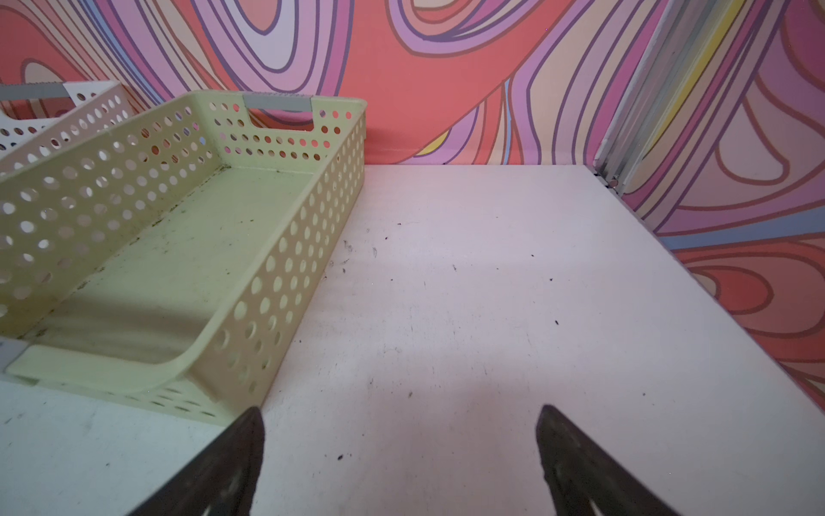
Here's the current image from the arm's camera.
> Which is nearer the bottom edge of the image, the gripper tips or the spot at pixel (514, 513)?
the spot at pixel (514, 513)
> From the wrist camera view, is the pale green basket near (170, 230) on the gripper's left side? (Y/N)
Y
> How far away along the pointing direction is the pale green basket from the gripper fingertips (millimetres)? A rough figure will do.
approx. 207 millimetres
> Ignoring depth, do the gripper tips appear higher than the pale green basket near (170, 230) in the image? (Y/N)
N
